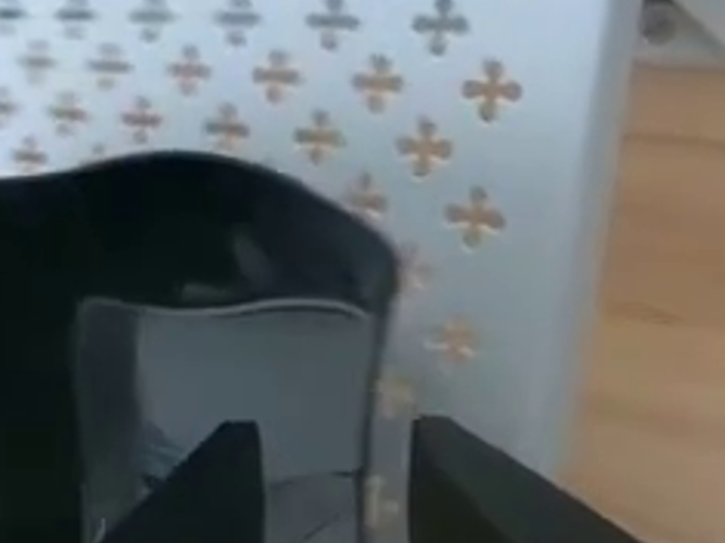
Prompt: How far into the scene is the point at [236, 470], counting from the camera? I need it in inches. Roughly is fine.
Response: About 4in.

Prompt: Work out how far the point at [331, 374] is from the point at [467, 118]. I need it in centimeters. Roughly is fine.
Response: About 4cm.

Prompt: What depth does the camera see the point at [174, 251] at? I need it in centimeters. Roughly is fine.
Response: About 12cm.

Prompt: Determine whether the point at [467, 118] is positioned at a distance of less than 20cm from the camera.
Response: Yes.

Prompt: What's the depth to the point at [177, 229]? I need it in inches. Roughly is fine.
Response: About 5in.

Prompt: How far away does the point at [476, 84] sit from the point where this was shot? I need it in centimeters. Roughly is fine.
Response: About 13cm.

